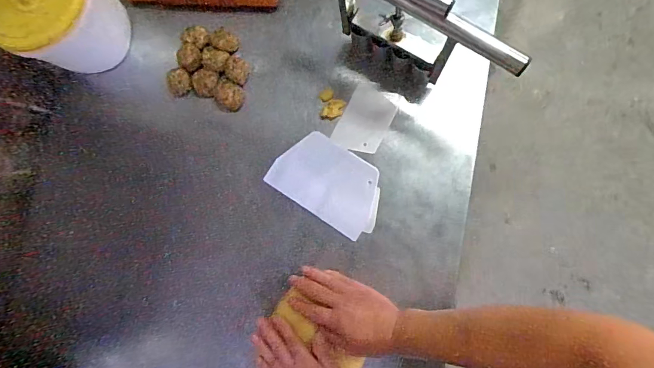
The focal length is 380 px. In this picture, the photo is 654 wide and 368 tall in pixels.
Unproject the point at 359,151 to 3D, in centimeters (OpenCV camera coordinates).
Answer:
(5.6, -5.6, 65.6)

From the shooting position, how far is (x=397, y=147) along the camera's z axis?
2.139 feet

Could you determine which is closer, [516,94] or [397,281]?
[397,281]

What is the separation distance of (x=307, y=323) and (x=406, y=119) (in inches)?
14.44

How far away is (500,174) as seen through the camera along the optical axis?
144.4 centimetres

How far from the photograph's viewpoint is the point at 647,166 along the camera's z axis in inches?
55.65

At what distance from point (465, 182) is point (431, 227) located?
0.093 meters

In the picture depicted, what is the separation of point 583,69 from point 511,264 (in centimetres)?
77.9

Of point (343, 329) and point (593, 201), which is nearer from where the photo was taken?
point (343, 329)

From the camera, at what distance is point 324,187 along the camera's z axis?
0.659 m

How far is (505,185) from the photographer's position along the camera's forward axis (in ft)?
4.731

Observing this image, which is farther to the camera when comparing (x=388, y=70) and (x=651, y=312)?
(x=651, y=312)

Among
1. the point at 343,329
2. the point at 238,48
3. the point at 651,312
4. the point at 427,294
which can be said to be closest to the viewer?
the point at 343,329

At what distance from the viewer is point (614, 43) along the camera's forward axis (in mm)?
1425

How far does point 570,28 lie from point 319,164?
54.53 inches

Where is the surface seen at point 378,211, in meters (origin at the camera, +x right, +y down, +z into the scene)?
(0.086, 0.047, 0.642)

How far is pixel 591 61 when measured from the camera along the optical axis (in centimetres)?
142.8

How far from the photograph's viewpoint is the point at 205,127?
0.635 meters

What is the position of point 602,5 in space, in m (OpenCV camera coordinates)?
(1.072, -0.695, 1.493)

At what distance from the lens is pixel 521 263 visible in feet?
4.624

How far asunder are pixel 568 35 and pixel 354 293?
1.482 meters

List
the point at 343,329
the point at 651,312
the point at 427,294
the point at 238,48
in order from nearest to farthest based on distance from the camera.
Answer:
the point at 343,329, the point at 427,294, the point at 238,48, the point at 651,312

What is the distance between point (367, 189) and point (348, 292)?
0.178 meters
